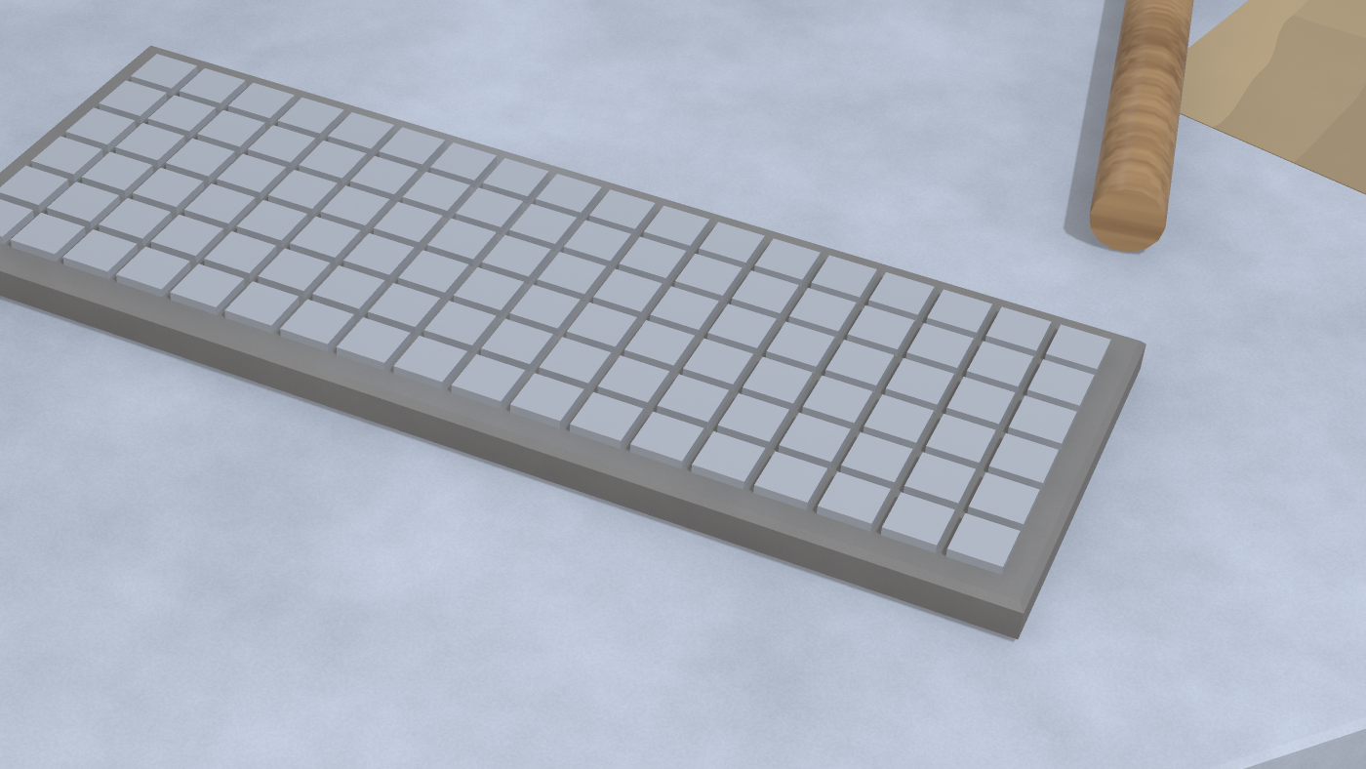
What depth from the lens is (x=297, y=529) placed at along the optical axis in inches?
26.32

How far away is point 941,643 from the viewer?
649mm

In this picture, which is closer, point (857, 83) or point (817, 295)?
point (817, 295)

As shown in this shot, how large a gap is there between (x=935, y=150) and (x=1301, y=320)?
0.464 feet

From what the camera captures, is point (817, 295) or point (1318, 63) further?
point (1318, 63)

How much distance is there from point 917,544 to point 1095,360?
101 mm

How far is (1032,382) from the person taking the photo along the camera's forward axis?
2.333ft

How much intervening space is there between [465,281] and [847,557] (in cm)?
15.6

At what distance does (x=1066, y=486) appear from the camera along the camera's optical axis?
68.1 centimetres

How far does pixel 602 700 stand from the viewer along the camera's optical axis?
62.6cm

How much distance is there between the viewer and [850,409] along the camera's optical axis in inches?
27.42

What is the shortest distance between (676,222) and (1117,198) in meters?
0.145

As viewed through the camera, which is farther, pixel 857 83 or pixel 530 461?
pixel 857 83

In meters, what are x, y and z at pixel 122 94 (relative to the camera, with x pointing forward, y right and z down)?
(0.800, -0.188, -0.097)

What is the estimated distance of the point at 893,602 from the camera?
66.0 centimetres

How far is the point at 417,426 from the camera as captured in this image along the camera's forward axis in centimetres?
69.6

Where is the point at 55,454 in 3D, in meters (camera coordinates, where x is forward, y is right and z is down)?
(0.686, -0.180, 0.020)

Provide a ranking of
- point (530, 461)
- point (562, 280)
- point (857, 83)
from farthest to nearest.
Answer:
point (857, 83) → point (562, 280) → point (530, 461)

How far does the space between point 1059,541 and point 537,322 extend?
169mm

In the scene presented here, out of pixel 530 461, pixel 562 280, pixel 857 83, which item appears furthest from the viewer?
pixel 857 83

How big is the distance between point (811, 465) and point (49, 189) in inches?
10.38

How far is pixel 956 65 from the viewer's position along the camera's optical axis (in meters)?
0.877

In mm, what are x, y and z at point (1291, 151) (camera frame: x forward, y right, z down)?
(845, 215, -82)
